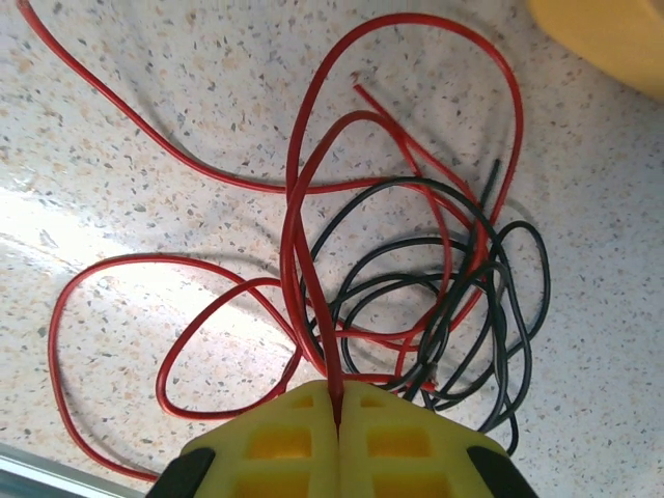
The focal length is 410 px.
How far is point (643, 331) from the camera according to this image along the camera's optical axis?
0.748 feet

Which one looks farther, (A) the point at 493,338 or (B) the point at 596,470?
(B) the point at 596,470

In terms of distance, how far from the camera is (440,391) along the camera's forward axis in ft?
0.71

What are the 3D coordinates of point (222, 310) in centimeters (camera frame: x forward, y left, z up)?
(18.8, 5.1, -2.7)

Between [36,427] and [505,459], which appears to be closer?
[505,459]

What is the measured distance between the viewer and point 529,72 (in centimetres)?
17.8

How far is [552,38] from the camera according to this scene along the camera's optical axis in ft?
0.57

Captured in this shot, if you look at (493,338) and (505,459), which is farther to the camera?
(493,338)

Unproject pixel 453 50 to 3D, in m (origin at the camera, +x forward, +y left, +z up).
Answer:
(0.171, -0.051, 0.086)

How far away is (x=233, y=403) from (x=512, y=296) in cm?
15.0

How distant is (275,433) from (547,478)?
0.25 m

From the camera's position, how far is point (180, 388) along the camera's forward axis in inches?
7.74

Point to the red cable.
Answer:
[297, 228]

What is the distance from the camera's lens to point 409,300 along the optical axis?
7.90 inches

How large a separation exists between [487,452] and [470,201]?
0.463ft

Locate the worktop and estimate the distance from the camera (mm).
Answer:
(156,104), 160 mm

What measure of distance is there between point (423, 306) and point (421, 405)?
0.06m

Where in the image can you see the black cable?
[496, 296]

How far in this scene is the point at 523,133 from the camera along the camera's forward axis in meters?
0.18

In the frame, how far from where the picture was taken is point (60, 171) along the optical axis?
162 mm
